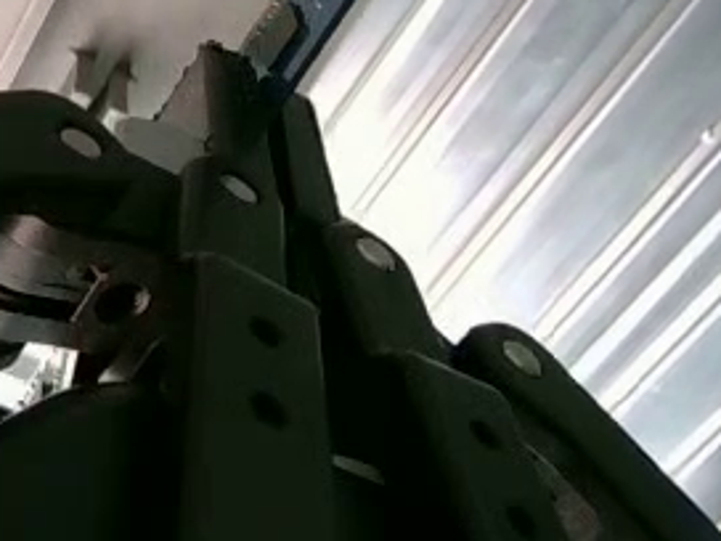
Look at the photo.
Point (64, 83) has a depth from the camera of 10.4 in.
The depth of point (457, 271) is 13.0 in.
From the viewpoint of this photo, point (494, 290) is 13.3 in away.
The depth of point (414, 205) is 12.4 in.
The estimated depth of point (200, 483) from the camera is 3.0 in.
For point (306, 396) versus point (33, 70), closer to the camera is point (306, 396).
